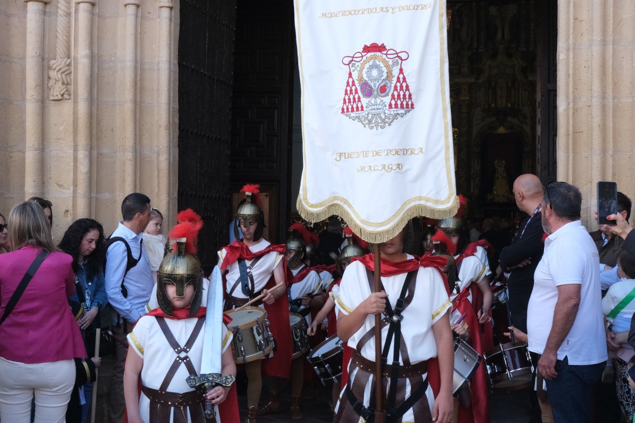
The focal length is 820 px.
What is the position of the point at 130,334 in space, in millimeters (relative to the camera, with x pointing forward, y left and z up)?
(4121, 943, -623)

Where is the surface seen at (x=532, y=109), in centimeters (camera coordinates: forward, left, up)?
(2072, -545, 259)

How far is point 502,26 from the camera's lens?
19807 millimetres

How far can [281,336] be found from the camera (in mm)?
7011

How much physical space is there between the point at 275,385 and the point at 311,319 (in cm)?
95

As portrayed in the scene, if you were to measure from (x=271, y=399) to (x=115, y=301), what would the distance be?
2.05m

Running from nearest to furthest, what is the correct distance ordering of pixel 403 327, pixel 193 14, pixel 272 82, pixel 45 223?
pixel 403 327 → pixel 45 223 → pixel 193 14 → pixel 272 82

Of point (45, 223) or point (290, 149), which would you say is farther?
point (290, 149)

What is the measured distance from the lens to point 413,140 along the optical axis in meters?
3.95

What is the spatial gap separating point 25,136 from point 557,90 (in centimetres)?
462

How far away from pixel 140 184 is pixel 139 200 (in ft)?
4.36

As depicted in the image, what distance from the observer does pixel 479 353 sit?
587cm

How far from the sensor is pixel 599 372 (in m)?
4.71

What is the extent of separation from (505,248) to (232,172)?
5759 mm

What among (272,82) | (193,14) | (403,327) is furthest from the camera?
(272,82)

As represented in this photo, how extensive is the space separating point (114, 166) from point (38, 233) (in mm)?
2624

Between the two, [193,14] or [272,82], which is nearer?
[193,14]

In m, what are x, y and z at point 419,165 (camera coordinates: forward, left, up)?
(3.93, -0.49, 0.22)

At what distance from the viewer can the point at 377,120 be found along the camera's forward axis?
13.0 feet

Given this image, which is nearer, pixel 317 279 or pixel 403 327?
pixel 403 327

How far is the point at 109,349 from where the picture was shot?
243 inches

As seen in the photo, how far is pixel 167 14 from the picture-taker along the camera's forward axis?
289 inches

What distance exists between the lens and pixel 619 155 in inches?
257
